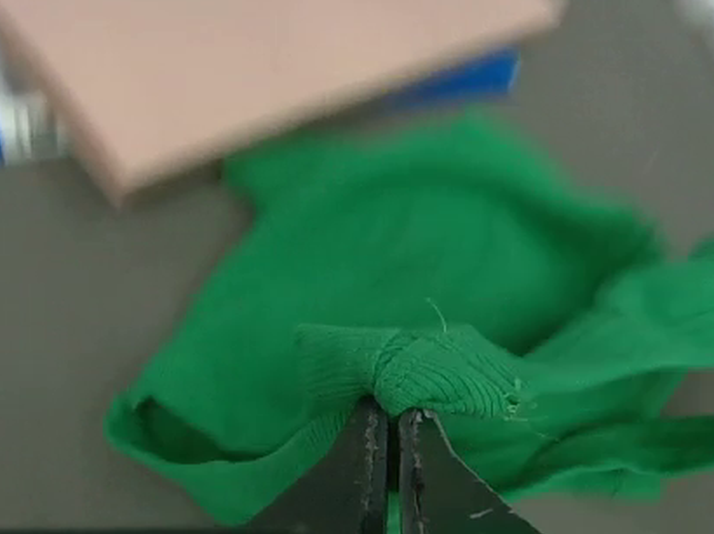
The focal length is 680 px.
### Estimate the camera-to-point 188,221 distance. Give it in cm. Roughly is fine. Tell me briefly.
The depth is 33 cm.

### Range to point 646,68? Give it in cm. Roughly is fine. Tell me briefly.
I'd estimate 50 cm.

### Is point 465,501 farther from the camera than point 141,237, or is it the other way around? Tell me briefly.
Point 141,237 is more distant.

